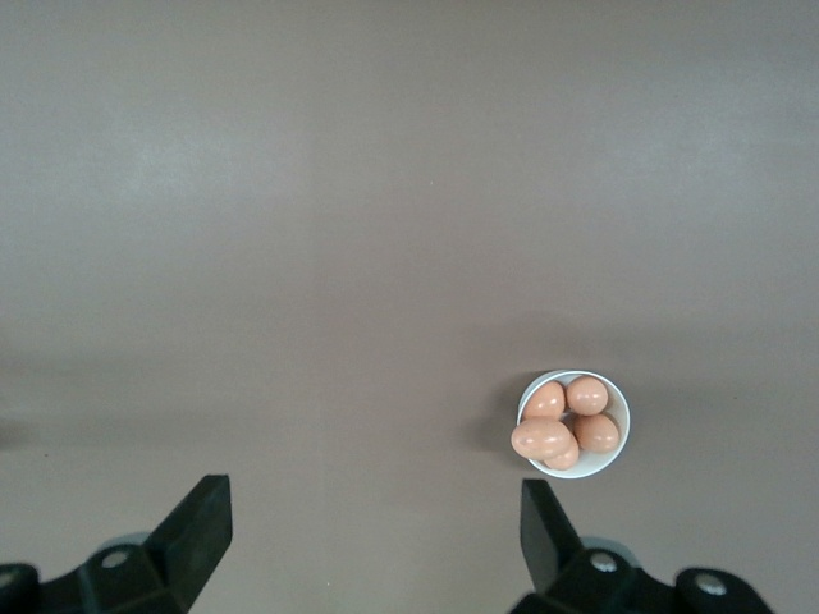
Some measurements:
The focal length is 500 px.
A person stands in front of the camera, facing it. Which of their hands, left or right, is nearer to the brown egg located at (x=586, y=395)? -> left
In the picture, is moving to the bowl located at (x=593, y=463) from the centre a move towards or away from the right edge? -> towards
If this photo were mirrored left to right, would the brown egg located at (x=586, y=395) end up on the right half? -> no
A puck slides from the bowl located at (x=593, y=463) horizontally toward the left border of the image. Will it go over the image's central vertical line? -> yes
